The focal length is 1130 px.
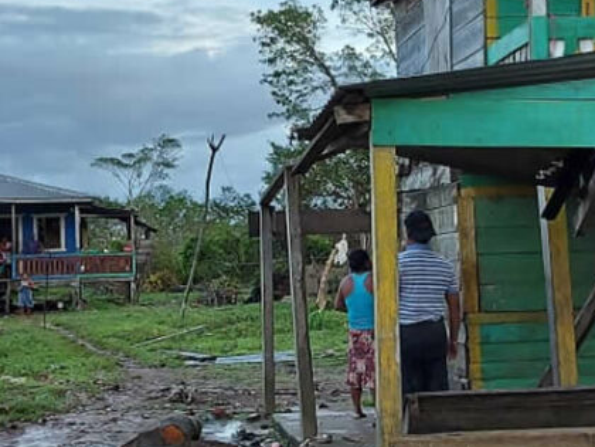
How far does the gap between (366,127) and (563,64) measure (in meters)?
1.13

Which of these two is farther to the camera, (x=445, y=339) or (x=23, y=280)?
(x=23, y=280)

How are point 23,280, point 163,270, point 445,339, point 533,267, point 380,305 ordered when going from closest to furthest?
1. point 380,305
2. point 445,339
3. point 533,267
4. point 23,280
5. point 163,270

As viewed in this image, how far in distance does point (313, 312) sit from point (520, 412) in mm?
17357

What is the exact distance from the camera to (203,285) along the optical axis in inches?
1314

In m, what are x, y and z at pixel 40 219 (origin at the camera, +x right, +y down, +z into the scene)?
(-7.66, -0.13, 33.94)

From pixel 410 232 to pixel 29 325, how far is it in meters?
19.1

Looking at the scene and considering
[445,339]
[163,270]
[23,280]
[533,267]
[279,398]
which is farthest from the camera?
[163,270]

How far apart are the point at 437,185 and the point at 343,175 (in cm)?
1769

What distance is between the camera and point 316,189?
94.9 feet

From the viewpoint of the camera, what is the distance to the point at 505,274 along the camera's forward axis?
380 inches

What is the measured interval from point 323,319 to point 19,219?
1425 cm

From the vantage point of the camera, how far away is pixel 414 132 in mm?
5760

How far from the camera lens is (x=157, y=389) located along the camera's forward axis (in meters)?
13.7

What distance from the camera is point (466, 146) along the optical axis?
5798 millimetres

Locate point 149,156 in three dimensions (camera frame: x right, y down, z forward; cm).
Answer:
(-636, -287, 4874)

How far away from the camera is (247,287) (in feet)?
108

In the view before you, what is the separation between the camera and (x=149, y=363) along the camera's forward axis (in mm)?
16783

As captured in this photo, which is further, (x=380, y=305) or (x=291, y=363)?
(x=291, y=363)

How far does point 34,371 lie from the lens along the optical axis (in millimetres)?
15885

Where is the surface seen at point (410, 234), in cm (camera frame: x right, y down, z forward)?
(76, 8, 758)

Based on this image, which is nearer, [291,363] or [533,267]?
[533,267]

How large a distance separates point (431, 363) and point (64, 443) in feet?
12.9
